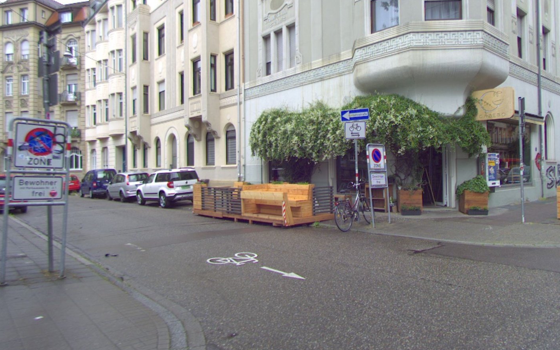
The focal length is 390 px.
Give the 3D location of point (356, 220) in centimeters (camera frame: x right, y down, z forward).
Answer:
(196, 110, 1001)

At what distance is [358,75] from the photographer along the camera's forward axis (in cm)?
1258

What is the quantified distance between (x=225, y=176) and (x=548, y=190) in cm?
1460

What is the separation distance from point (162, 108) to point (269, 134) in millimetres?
14705

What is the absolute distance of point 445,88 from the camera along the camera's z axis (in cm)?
1165

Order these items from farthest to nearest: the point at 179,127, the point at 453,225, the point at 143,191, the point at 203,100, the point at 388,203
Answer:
the point at 179,127, the point at 203,100, the point at 143,191, the point at 388,203, the point at 453,225

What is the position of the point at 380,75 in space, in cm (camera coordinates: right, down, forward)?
(313, -296, 1200)

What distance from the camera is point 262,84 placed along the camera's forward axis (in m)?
17.8

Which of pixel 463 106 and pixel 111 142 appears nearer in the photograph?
pixel 463 106

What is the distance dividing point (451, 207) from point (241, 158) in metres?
10.2

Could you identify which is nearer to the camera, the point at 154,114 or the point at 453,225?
the point at 453,225

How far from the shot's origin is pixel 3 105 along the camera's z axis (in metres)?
42.3

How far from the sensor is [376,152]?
34.3ft

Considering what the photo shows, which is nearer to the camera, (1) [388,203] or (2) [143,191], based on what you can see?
(1) [388,203]

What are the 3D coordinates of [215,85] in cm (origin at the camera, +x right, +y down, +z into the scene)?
(-337, -453, 2069)

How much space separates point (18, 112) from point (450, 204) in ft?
146

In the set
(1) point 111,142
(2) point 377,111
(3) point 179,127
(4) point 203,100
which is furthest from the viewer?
(1) point 111,142

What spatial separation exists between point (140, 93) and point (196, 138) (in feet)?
25.8

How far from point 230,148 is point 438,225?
12739 millimetres

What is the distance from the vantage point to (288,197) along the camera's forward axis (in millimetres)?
10479

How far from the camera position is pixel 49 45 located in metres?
5.87

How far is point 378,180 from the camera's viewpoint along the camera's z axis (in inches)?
410

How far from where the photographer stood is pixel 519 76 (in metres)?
14.6
